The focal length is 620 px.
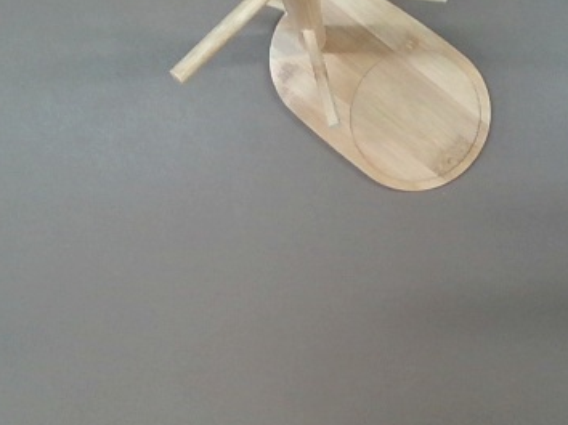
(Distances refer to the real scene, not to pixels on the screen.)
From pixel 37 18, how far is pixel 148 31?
107 millimetres

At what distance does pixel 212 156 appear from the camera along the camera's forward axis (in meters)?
0.609

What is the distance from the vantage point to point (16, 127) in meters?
0.624

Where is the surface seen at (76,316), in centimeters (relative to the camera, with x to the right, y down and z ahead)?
(-21.2, 10.7, 63.6)

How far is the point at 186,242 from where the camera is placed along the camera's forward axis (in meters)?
0.619

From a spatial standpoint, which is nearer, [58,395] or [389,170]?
[389,170]

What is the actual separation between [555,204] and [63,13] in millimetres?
501

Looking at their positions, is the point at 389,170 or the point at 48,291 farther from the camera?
the point at 48,291

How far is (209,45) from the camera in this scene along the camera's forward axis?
34.3cm

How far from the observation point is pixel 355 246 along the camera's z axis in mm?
605

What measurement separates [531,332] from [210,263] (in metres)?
0.325

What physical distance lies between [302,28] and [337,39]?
12.6 cm

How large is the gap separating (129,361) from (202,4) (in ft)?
1.177

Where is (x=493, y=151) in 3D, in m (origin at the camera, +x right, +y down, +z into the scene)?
(0.197, -0.057, 0.585)

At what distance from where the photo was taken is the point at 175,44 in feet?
1.978

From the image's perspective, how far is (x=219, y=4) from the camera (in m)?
0.596

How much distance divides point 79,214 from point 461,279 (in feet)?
1.253

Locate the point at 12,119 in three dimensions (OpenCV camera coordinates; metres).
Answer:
(-0.265, -0.090, 0.624)

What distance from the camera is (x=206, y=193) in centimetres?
61.3

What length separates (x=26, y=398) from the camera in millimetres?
649
